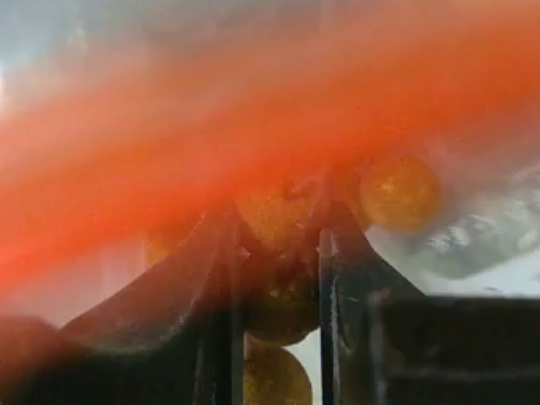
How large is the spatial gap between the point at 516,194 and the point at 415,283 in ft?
0.33

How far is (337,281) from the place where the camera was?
9.5cm

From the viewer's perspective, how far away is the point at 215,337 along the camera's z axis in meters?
0.10

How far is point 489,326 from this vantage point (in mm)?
36

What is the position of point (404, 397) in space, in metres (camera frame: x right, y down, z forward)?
(0.011, 0.015, 0.050)

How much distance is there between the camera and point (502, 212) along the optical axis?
0.18 m

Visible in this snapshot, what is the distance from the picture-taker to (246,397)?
0.13 m

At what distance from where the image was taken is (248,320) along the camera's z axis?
13.1cm

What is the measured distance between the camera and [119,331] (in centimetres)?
7.5

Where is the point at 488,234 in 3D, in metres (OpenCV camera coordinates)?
(0.065, 0.009, 0.184)

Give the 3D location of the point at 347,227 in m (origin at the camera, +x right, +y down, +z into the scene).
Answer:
(0.015, 0.005, 0.120)

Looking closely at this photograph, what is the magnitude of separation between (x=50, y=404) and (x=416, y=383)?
27mm

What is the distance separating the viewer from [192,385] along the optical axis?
3.29 inches

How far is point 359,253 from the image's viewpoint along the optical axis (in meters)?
0.11

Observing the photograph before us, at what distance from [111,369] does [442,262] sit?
15.9cm

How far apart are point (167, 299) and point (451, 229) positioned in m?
0.12

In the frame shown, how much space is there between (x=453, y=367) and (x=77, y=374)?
0.03 metres
